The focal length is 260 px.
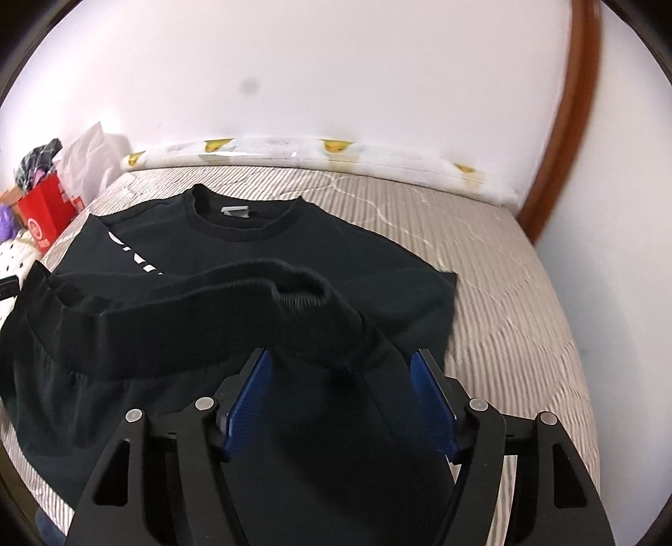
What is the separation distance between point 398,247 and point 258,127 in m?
0.41

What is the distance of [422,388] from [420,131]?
19.79 inches

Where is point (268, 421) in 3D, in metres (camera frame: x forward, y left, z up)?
(0.148, 0.046, -0.089)

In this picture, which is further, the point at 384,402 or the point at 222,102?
the point at 222,102

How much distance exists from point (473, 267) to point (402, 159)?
0.26 meters

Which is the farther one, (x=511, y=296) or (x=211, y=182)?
(x=211, y=182)

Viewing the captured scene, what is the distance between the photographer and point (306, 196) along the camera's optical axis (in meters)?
0.40

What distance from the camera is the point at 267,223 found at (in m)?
0.32

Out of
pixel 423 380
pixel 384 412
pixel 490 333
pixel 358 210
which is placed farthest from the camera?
pixel 358 210

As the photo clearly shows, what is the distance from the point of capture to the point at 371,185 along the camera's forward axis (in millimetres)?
444

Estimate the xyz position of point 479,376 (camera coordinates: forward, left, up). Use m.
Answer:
(0.219, -0.138, -0.091)

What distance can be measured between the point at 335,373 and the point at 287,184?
35.5 centimetres

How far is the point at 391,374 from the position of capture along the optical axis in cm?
17.4

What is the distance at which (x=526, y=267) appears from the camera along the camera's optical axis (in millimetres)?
340

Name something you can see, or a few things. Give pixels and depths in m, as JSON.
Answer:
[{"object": "black long-sleeved cotton sweatshirt", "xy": [261, 269], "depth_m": 0.161}, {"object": "striped quilted bed", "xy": [496, 269], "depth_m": 0.329}]

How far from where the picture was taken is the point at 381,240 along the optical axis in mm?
302

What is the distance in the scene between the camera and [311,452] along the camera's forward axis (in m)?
0.14

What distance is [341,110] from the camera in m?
0.42
